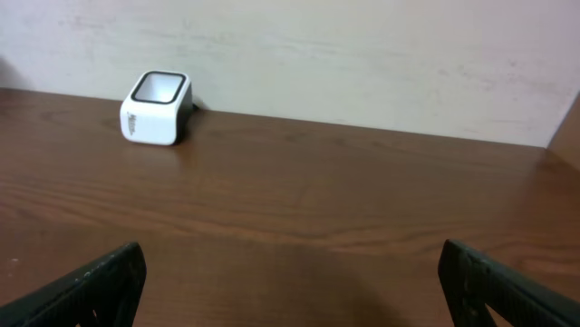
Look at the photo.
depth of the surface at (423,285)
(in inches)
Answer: 11.2
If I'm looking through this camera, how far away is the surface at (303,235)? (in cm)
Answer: 32.8
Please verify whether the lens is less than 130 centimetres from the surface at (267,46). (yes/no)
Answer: Yes
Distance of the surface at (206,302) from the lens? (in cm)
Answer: 25.1
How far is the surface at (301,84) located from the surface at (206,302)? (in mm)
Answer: 419
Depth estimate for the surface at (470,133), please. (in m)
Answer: 0.592
